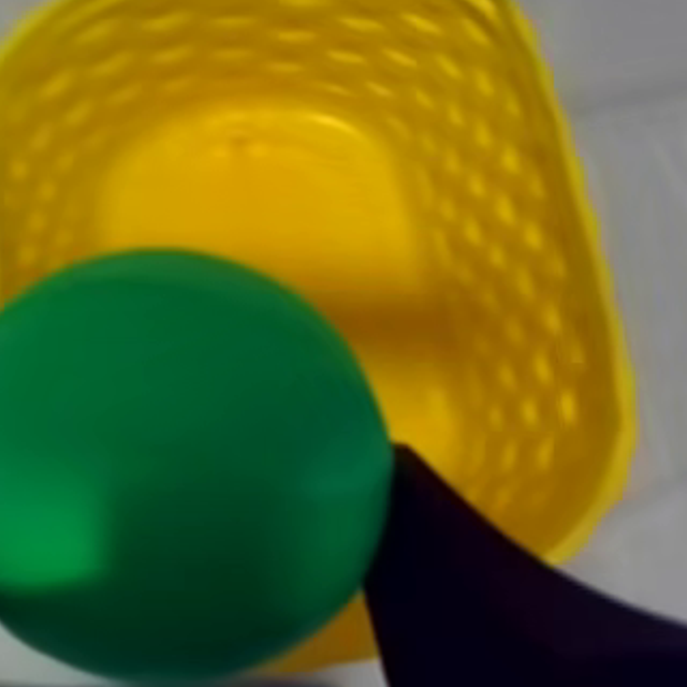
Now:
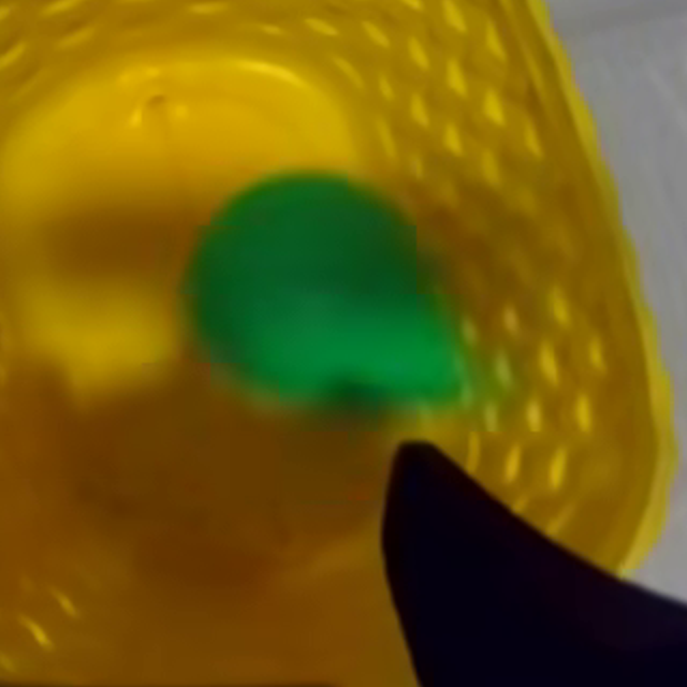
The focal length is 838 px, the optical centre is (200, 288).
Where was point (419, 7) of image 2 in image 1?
[457, 76]
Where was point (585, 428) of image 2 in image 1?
[568, 418]
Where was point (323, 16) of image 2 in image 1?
[380, 80]
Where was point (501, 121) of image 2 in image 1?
[515, 170]
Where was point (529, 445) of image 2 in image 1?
[524, 437]
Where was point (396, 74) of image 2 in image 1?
[436, 130]
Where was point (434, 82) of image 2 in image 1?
[466, 138]
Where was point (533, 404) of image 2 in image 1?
[529, 402]
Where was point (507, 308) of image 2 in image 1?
[512, 322]
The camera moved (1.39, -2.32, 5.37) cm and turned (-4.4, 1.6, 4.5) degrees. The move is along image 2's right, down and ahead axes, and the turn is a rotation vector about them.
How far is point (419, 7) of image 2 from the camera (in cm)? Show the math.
In image 1: (457, 76)
Lens distortion: too large to triangulate
Depth by eye ≈ 23.2 cm
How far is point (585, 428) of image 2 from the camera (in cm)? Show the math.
In image 1: (568, 418)
Lens distortion: too large to triangulate
Depth by eye ≈ 19.6 cm
